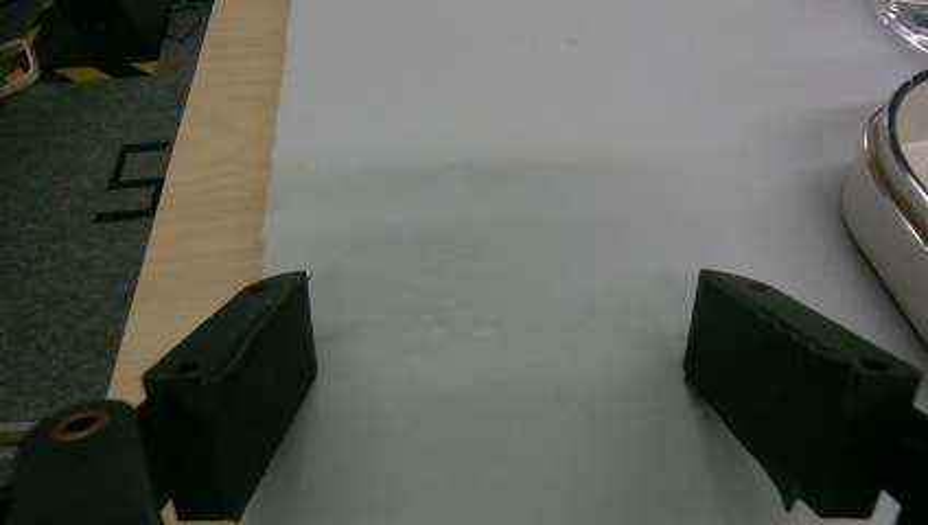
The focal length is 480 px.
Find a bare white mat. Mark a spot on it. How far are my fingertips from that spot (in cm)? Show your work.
Where the fingertips would meet: at (504, 294), depth: about 11.4 cm
Bare white mat: at (526, 165), depth: about 13.1 cm
Ahead = object depth - fingertip depth = 13.1 - 11.4 = 1.7 cm
Right of the fingertips: about 0.8 cm
Down from the fingertips: about -3.4 cm
Straight-line distance = sqrt(ahead^2 + right^2 + down^2) = sqrt(1.7^2 + 0.8^2 + (-3.4)^2) = 3.9 cm
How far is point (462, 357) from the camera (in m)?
0.103
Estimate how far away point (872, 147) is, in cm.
10.4
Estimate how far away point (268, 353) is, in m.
0.073
